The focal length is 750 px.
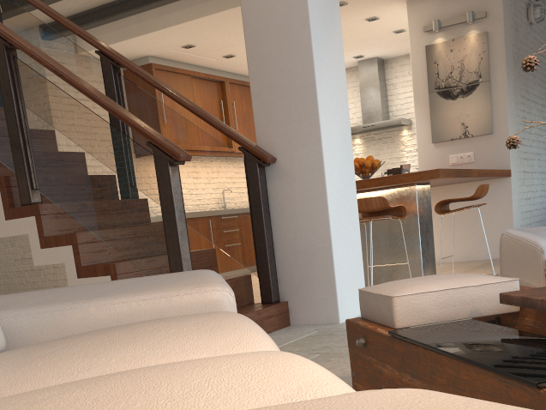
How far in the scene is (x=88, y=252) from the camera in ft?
14.2

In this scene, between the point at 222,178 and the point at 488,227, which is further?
the point at 488,227

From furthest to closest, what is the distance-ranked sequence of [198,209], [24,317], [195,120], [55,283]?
[195,120] → [55,283] → [198,209] → [24,317]

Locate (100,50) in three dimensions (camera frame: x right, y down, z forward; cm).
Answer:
(-113, -99, 527)

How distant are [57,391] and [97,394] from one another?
0.46 ft

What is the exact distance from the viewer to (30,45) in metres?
4.43

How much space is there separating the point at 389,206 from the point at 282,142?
66.5 inches

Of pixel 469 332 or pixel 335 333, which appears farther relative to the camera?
pixel 335 333

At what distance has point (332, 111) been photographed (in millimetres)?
4780

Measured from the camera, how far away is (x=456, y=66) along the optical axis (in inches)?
332

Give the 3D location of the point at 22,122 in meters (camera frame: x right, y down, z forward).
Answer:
(-1.43, -0.45, 4.47)

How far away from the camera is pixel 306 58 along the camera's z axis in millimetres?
4654

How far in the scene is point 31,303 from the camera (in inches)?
88.8

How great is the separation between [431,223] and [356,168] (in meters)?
0.83

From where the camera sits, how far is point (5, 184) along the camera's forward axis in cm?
453

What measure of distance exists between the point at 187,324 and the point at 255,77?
3.25m

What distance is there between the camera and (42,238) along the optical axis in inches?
173

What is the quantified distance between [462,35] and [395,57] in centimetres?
326

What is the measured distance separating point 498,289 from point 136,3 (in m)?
6.66

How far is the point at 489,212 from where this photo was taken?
8.28 meters

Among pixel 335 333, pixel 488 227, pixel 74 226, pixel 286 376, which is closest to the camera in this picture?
pixel 286 376

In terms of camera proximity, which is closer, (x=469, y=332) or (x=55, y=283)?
(x=469, y=332)

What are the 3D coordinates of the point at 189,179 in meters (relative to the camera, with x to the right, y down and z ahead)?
(-0.54, -0.16, 5.03)
